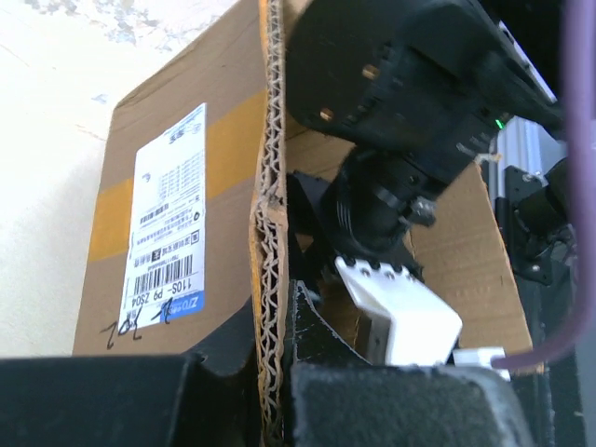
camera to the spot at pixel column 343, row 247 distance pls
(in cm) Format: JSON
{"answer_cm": 20.6}
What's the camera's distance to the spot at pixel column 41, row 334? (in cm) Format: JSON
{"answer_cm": 30.8}
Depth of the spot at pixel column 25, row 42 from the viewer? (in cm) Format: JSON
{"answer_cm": 42.6}
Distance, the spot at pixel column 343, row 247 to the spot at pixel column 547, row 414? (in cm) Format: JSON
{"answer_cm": 40.3}
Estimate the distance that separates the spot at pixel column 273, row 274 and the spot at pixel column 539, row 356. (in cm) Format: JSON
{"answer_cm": 18.8}
